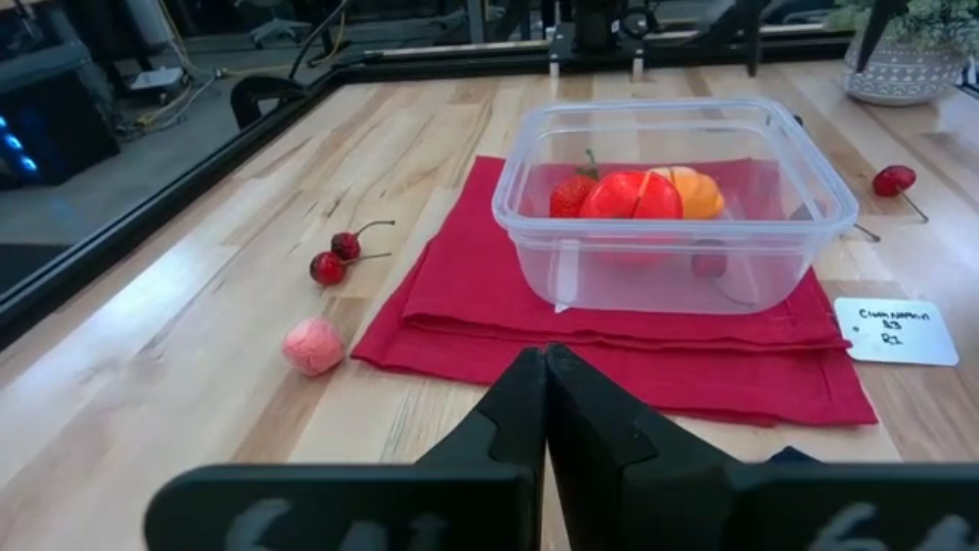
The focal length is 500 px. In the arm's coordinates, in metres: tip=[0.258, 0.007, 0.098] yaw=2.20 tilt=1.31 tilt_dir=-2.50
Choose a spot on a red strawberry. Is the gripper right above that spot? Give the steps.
Red strawberry: at (571, 198)
Spot straight below the gripper: below the picture
Error right in the picture ≈ 0.038 m
Error up in the picture ≈ 0.232 m
Picture right, in the arm's axes = (cos(yaw), sin(yaw)) = (cos(2.20), sin(2.20)) = (-0.589, 0.808)
Picture up, in the arm's axes = (-sin(yaw), cos(yaw)) = (-0.808, -0.589)
Move = error right × picture right + error up × picture up = 0.038 × (-0.589, 0.808) + 0.232 × (-0.808, -0.589) = (-0.210, -0.106) m
Goal = tip + move = (0.258, 0.007) + (-0.210, -0.106) = (0.048, -0.099) m
Length of the move = √((-0.210)² + (-0.106)²) = 0.235 m
Lined up (within 0.02 m)? 0.235 ≥ 0.02, so no
